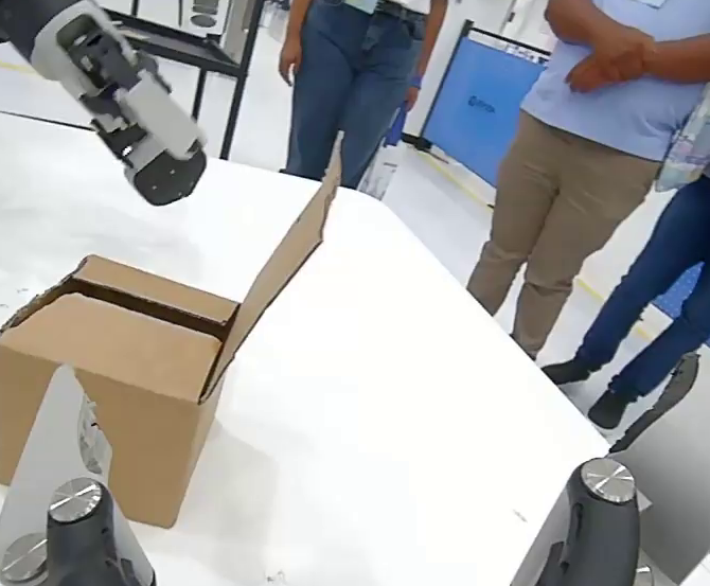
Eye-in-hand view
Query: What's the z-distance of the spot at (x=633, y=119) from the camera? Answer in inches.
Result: 44.2 inches
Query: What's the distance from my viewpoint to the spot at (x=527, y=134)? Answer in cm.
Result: 127.4 centimeters
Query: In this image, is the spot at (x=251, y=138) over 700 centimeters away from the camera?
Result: No
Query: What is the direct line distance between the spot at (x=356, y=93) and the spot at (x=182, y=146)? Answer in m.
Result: 1.413 meters
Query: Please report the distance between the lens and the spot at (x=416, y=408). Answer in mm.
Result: 362 millimeters
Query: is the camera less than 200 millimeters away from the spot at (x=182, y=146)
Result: No
